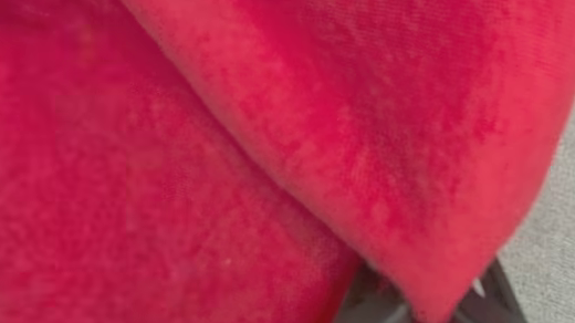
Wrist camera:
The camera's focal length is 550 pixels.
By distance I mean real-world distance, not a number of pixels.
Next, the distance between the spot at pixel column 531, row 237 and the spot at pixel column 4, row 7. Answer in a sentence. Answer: The real-world distance between the spot at pixel column 531, row 237 and the spot at pixel column 4, row 7 is approximately 18.8 centimetres.
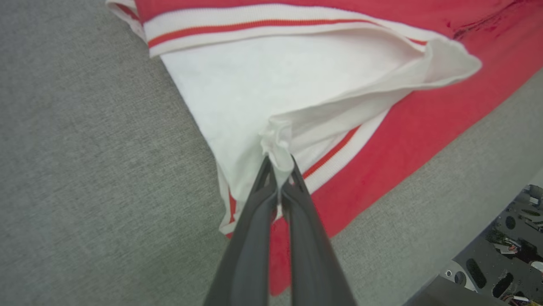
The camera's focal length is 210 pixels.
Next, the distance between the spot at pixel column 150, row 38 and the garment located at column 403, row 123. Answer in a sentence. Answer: The real-world distance between the spot at pixel column 150, row 38 and the garment located at column 403, row 123 is approximately 16.1 centimetres.
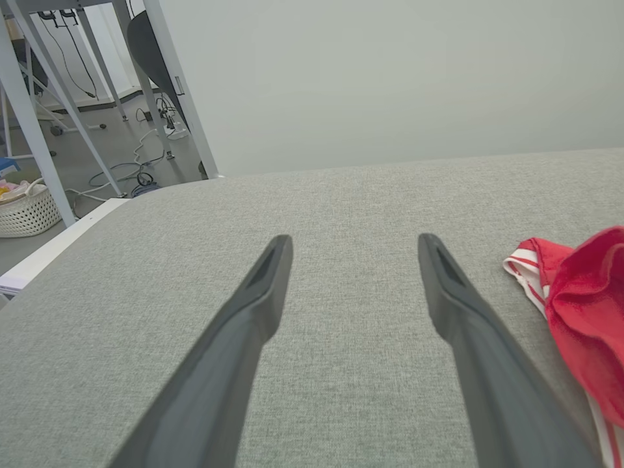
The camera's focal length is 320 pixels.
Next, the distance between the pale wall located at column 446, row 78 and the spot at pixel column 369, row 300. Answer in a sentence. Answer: The real-world distance between the pale wall located at column 446, row 78 and the spot at pixel column 369, row 300 is approximately 50.2 centimetres.
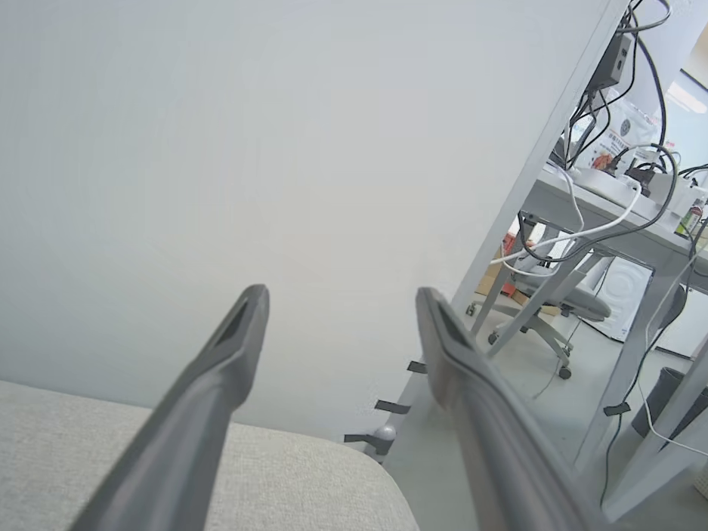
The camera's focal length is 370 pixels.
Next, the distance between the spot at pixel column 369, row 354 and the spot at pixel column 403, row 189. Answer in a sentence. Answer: The real-world distance between the spot at pixel column 369, row 354 and the spot at pixel column 403, row 189 is approximately 27.2 centimetres.
